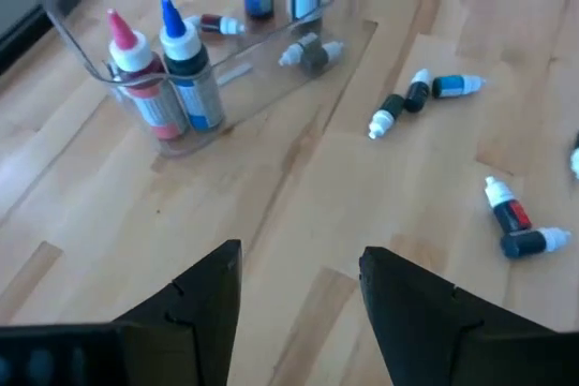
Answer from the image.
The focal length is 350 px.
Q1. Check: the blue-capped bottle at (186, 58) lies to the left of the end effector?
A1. Yes.

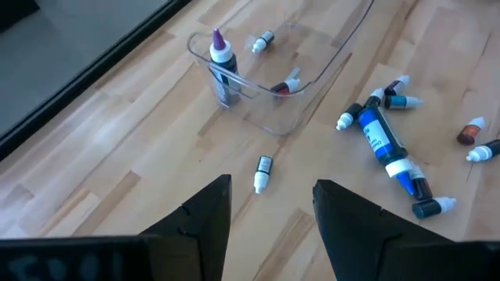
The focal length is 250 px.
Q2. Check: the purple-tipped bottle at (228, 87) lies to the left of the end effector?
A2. Yes.

